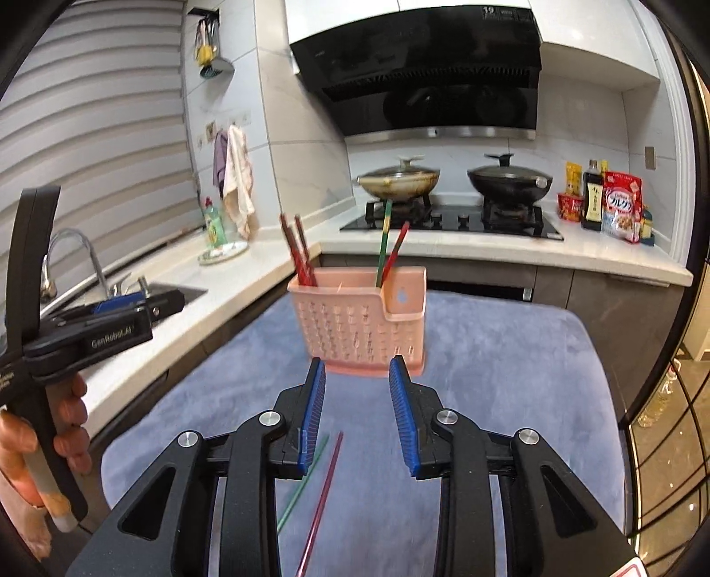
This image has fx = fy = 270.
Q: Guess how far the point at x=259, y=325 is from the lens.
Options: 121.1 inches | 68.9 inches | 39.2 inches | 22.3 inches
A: 22.3 inches
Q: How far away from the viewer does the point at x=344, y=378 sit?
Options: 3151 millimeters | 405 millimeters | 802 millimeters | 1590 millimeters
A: 405 millimeters
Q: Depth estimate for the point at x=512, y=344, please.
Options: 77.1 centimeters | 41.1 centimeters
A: 41.1 centimeters
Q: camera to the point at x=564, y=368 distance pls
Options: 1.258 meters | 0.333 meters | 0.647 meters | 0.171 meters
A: 0.333 meters
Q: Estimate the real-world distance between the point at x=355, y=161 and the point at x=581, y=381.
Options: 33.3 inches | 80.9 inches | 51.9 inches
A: 51.9 inches
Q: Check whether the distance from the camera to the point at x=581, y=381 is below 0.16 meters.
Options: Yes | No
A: No
